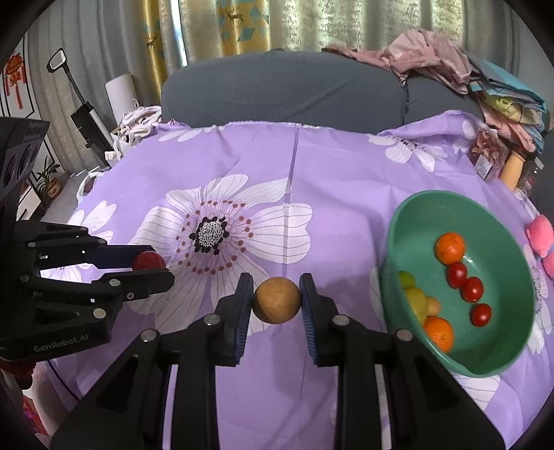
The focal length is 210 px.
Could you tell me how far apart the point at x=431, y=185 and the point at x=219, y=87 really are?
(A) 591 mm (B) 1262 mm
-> (A)
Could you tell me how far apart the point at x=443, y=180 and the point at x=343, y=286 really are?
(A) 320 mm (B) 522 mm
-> (A)
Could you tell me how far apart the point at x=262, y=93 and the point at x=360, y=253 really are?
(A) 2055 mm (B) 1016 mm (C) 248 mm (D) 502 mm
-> (D)
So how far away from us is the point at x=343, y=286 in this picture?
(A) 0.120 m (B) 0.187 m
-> (B)
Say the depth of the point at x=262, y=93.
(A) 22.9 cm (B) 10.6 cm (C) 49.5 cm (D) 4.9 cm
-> (C)
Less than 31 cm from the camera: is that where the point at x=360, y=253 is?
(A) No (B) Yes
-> (B)
